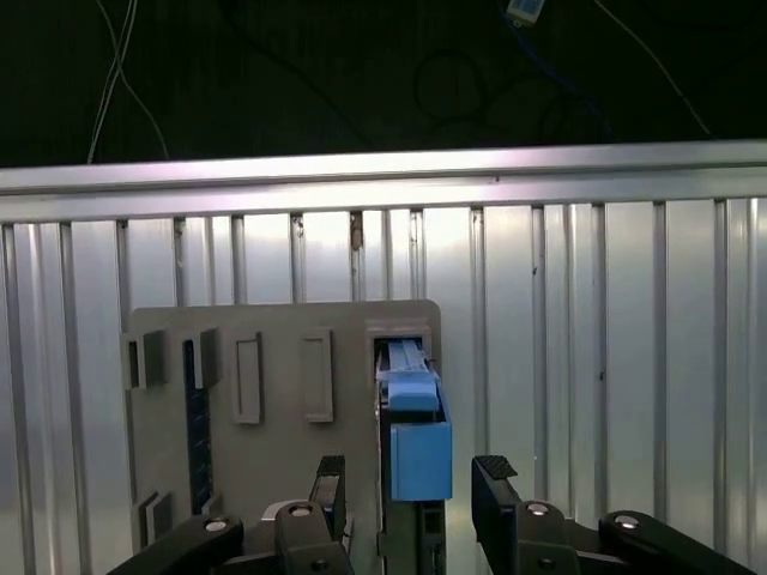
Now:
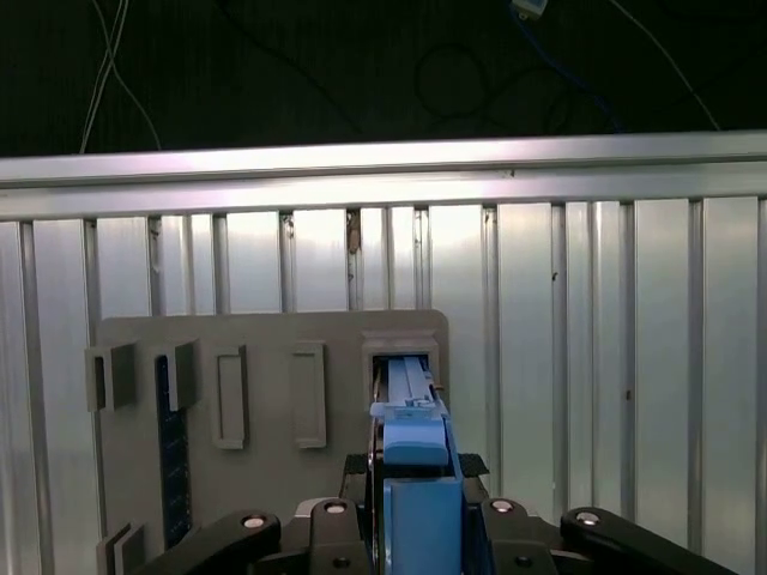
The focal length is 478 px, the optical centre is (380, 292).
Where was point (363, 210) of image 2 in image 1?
[365, 212]
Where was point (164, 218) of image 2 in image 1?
[188, 219]
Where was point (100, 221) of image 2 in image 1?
[131, 222]
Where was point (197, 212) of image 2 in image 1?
[217, 214]
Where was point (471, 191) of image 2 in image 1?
[460, 195]
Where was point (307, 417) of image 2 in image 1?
[316, 395]
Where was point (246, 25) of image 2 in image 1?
[250, 32]
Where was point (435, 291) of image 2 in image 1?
[429, 284]
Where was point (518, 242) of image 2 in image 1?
[502, 240]
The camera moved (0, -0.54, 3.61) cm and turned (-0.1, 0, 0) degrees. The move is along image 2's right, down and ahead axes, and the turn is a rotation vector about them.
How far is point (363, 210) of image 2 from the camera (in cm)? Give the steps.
In image 1: (365, 212)
Lens distortion: small
With the camera's turn undone = (365, 212) rotated by (0.1, 0, 0) degrees = (365, 211)
Shift in x = 365 - 363 = 2 px, too small to triangulate
Estimated depth ≈ 28.1 cm
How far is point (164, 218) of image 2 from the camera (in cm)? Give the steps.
In image 1: (188, 219)
Lens distortion: small
With the camera's turn undone = (188, 219) rotated by (0.1, 0, 0) degrees = (188, 218)
Shift in x = 188 - 164 = 24 px
Pixels from centre = 188 - 380 = -192 px
Depth = (focal length × move right - pixels from centre × move ahead) / shift = (478 × 0 - (-192) × 3.61) / 24 = (0 - (-693.12)) / 24 = 693.12 / 24 = 28.9 cm
